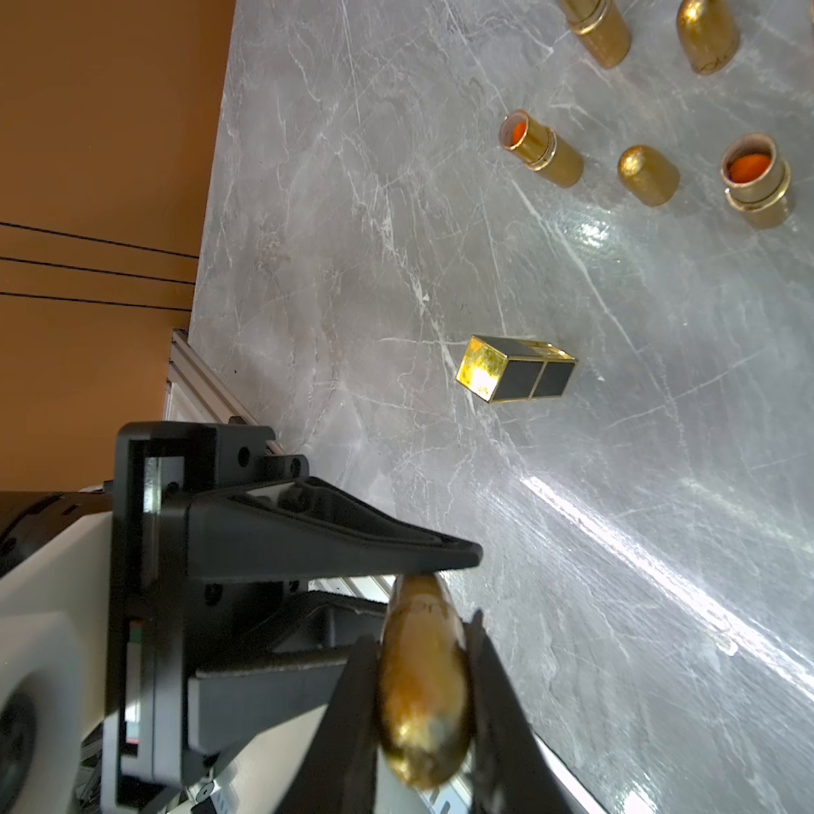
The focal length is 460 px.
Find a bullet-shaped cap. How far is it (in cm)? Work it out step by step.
Location: (424, 677)
Edge pixels: (378, 683), (469, 683)
Size in pixels = 469 - 378 = 91 px
Actual size ≈ 1.6 cm
Depth = focal length × actual size / size in pixels = 460 × 1.6 / 91 = 8.1 cm
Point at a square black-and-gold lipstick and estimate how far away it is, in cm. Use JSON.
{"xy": [517, 369], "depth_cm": 21.1}
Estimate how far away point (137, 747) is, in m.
0.127
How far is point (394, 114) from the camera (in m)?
0.346
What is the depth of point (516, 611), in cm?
29.0
